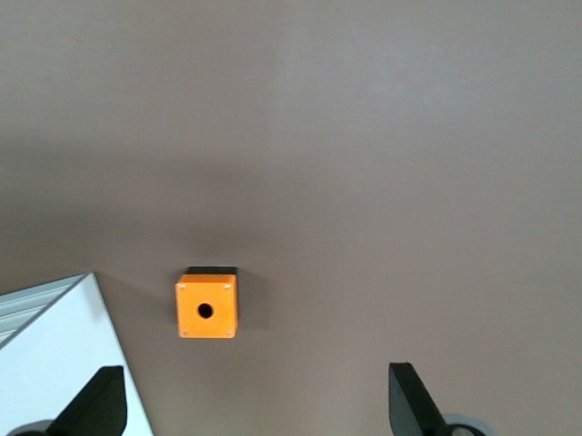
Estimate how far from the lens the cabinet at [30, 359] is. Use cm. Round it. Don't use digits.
Forty-six centimetres.
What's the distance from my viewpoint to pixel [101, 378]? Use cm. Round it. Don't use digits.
Fourteen centimetres.
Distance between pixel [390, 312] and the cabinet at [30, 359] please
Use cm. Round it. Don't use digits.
Forty-five centimetres.
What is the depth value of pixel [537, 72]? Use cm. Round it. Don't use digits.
Fifty-six centimetres.
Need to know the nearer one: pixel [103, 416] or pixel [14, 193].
Pixel [103, 416].
